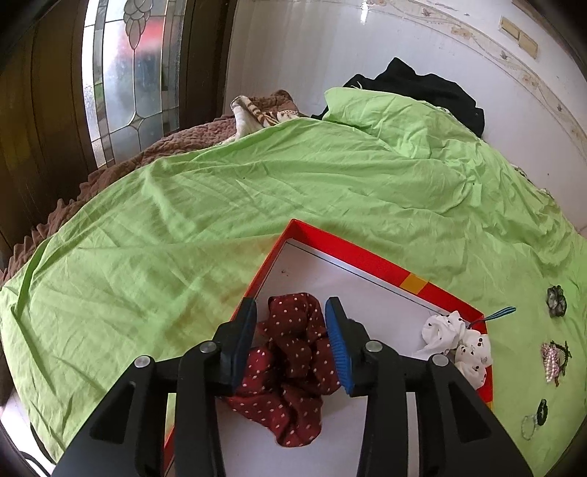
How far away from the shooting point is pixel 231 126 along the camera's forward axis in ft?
1.443

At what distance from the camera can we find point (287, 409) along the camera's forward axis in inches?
3.88

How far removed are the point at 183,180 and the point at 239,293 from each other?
0.538 feet

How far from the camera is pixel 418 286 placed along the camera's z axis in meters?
0.201

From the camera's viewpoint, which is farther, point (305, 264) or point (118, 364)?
point (305, 264)

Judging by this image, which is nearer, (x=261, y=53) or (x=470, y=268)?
(x=470, y=268)

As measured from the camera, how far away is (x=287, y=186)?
305mm

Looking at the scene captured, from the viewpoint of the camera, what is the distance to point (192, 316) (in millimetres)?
150

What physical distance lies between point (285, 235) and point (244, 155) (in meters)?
0.194

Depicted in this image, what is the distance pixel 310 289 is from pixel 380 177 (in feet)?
0.837

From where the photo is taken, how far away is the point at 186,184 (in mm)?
242

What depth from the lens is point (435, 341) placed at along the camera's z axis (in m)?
0.146

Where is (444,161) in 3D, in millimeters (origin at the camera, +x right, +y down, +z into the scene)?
(343, -189, 397)

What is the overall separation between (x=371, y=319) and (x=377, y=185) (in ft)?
0.777

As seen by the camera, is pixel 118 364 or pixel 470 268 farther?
pixel 470 268

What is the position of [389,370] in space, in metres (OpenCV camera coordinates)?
(0.033, 0.042, 0.062)

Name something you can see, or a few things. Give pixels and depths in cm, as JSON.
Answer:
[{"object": "red scrunchie", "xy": [290, 367], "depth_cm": 11.3}]

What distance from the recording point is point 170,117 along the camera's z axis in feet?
2.089
